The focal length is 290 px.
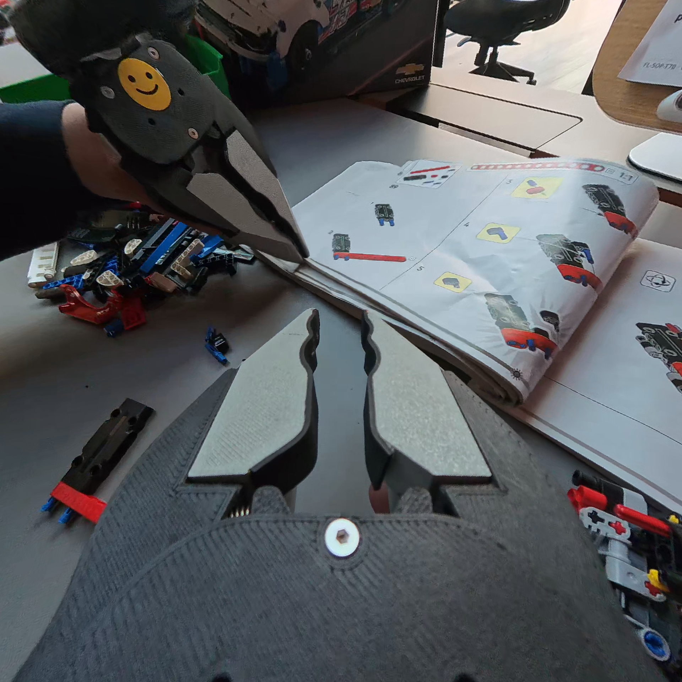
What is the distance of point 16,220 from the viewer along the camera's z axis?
0.206 meters

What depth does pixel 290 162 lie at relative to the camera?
1.258 ft

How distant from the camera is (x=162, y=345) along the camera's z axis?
0.768 ft

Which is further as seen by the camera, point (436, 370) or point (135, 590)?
point (436, 370)

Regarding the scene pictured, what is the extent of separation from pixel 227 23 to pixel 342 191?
365mm

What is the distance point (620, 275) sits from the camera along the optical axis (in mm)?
206

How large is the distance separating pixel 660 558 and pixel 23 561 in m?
0.295

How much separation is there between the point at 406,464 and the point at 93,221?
44.4 centimetres

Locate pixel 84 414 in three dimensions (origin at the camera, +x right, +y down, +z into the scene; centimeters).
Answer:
(-18.5, 5.3, 20.7)

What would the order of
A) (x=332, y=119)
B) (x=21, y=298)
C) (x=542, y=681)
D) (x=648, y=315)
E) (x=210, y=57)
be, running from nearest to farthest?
1. (x=542, y=681)
2. (x=648, y=315)
3. (x=21, y=298)
4. (x=210, y=57)
5. (x=332, y=119)

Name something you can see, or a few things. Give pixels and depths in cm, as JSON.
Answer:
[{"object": "smooth matt grey tabletop", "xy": [166, 369], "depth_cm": 22.0}, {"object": "white paper instruction booklet", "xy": [479, 258], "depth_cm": 20.1}, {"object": "shiny metal screw", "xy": [342, 537], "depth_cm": 5.2}]

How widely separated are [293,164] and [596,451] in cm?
41.9

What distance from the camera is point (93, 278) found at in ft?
0.914

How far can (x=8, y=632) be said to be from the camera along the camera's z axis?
14.2 centimetres

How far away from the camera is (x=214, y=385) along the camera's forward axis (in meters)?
0.088

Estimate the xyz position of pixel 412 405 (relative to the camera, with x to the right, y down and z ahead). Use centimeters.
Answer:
(2.0, 1.8, 8.2)

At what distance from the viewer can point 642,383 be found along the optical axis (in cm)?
16.3

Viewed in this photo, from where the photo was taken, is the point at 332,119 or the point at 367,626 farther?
the point at 332,119
